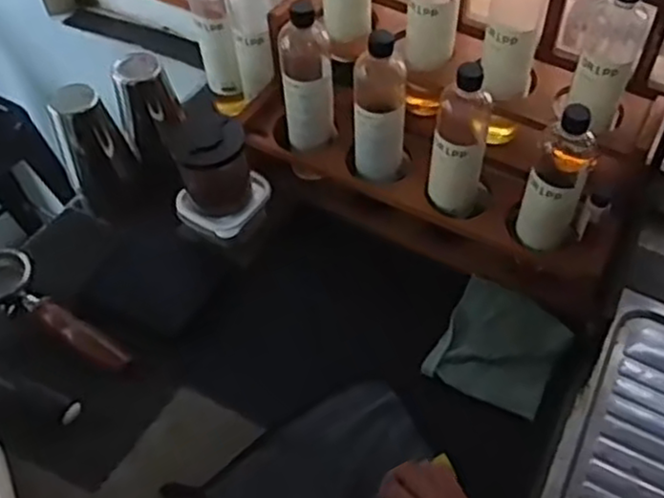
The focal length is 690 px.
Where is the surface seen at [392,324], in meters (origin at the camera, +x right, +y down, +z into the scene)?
(0.079, 0.095, 0.881)

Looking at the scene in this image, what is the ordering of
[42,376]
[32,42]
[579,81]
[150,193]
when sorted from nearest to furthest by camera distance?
1. [579,81]
2. [42,376]
3. [150,193]
4. [32,42]

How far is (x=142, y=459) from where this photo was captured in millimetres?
827

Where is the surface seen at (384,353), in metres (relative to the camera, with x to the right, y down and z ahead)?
(0.068, 0.128, 0.861)

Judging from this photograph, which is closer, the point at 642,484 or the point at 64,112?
the point at 642,484

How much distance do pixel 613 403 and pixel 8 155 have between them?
1.316 metres

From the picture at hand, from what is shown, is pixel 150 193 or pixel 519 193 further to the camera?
pixel 150 193

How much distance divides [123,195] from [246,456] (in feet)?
1.347

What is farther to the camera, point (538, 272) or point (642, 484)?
point (538, 272)

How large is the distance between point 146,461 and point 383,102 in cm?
49.4

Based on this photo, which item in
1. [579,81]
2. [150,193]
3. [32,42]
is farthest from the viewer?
[32,42]

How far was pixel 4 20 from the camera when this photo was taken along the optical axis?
56.44 inches

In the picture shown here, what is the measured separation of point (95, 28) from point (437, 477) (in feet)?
3.386

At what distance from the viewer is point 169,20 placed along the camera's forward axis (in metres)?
1.304

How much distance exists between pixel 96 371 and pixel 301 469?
0.890 feet

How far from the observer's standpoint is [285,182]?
102.0 cm

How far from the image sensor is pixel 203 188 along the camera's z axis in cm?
91.0

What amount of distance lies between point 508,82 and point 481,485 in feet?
1.588

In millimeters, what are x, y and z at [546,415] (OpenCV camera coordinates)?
(258, 199, 812)

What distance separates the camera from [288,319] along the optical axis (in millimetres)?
888

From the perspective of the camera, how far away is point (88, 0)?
1.350m

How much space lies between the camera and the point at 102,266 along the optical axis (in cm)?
96.3

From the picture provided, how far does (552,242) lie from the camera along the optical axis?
0.831 meters
